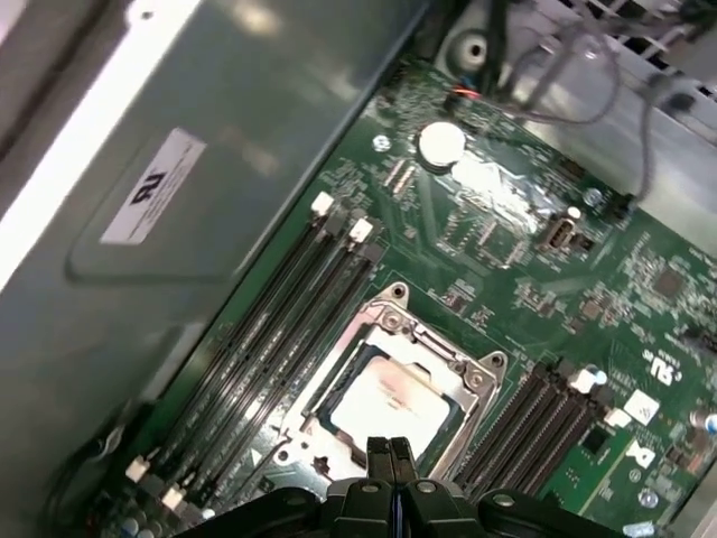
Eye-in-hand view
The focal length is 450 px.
estimated depth of the cpu cover @ (x=417, y=342) (centimeters):
20.1
distance from camera to the surface at (x=186, y=463) (centimeters):
20.7
deeper of the surface at (x=622, y=26) and the surface at (x=57, y=319):
surface at (x=622, y=26)
the surface at (x=346, y=327) distance to camera (centimeters):
20.6
